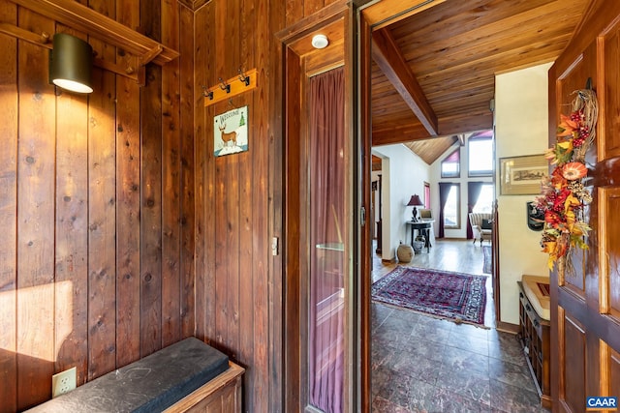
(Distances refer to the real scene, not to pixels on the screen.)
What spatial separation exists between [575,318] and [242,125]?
1985mm

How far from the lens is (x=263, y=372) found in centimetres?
139

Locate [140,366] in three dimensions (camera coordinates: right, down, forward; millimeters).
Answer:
(-926, 876, 1336)

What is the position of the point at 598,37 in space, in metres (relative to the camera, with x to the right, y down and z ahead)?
(1.15, -0.68, 0.97)

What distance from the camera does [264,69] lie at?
4.55 feet

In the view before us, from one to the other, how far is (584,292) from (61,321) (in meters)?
2.47

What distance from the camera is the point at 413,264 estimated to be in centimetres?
543

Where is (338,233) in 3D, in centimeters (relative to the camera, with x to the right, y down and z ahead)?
(16, 16, 140)

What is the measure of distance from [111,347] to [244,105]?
159cm

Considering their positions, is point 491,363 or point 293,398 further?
point 491,363

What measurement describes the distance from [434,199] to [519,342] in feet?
28.0

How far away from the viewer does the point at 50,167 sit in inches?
47.1

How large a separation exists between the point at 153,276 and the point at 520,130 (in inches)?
139

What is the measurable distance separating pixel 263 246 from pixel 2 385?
4.12 ft

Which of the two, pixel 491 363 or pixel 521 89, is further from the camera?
pixel 521 89

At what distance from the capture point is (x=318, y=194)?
1.44 metres

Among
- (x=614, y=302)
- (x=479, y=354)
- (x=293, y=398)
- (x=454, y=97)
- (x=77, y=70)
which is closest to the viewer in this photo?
(x=614, y=302)

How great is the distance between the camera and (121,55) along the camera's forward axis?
142cm

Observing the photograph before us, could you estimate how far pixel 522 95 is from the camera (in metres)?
2.52

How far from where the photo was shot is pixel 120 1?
4.64 feet

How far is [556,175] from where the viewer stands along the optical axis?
3.71 feet

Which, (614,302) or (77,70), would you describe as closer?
(614,302)

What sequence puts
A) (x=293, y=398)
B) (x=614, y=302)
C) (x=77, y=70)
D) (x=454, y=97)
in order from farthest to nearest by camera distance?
(x=454, y=97), (x=293, y=398), (x=77, y=70), (x=614, y=302)
